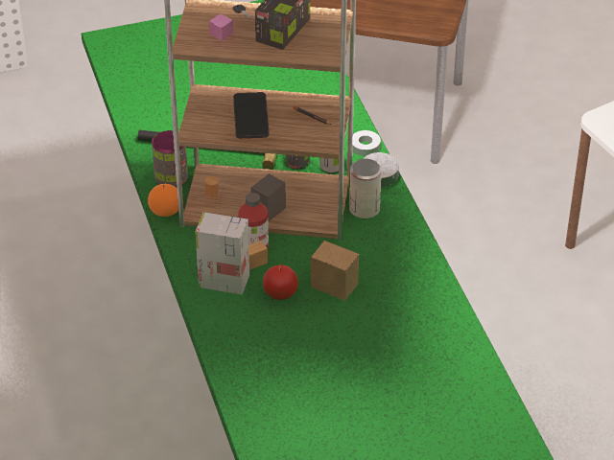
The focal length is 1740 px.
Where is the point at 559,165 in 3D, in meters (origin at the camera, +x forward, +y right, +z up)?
(5.116, 0.745, 0.191)

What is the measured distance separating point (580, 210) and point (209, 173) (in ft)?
4.959

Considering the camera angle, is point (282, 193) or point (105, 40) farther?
point (105, 40)

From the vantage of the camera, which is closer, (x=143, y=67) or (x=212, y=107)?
(x=212, y=107)

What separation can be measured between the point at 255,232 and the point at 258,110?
0.837ft

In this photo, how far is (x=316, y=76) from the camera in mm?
4116

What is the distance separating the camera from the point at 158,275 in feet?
15.683

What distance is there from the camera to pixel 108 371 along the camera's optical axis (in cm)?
452.2

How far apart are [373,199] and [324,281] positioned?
0.822 ft

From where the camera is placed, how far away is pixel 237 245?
3.491m

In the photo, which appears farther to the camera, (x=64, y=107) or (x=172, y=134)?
(x=64, y=107)

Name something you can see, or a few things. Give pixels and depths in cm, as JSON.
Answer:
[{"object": "bottle", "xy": [255, 218], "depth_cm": 360.6}, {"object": "phone", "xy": [250, 115], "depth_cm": 362.4}]

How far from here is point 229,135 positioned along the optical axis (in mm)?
3589

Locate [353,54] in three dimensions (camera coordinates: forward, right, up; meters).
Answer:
(3.599, 0.096, 0.365)

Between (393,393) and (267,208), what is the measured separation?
543 millimetres

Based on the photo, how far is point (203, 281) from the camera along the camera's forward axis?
141.13 inches

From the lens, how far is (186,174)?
150.79 inches

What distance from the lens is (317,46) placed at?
344.0cm
